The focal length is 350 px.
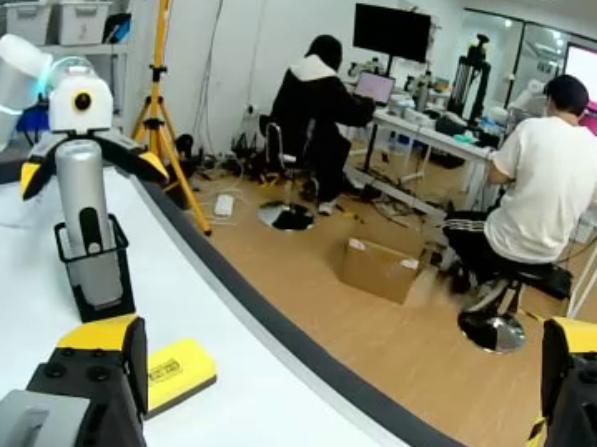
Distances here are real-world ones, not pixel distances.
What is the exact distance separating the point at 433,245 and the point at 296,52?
2.179 m

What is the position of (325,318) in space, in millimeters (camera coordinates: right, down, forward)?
(110, 425, 1528)

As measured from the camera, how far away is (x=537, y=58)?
4.098m

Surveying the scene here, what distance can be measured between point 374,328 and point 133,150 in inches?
53.11

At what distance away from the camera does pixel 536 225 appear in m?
1.123

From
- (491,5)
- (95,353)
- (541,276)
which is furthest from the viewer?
(491,5)

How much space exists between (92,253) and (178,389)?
15.4cm

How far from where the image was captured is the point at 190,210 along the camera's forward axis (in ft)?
6.777

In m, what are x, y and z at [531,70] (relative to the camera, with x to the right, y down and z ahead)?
(3.648, -2.332, 4.241)

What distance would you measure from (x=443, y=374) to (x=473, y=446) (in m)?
0.362

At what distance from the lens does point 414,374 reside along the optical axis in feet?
4.146

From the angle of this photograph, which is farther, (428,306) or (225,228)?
(225,228)

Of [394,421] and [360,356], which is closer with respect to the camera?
[394,421]

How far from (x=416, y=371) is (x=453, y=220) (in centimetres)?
72.9

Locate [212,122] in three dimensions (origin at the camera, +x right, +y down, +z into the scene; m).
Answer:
(-0.738, -0.822, 2.785)

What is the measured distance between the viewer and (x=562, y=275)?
1.863 metres

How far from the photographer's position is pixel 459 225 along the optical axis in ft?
4.918

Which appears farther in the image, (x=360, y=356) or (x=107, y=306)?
(x=360, y=356)

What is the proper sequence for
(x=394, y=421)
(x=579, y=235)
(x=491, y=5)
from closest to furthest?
(x=394, y=421)
(x=579, y=235)
(x=491, y=5)

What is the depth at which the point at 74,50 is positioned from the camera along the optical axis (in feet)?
4.497

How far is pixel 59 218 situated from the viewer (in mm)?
502

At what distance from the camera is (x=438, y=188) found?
3.190m

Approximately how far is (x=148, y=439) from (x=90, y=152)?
0.265 m
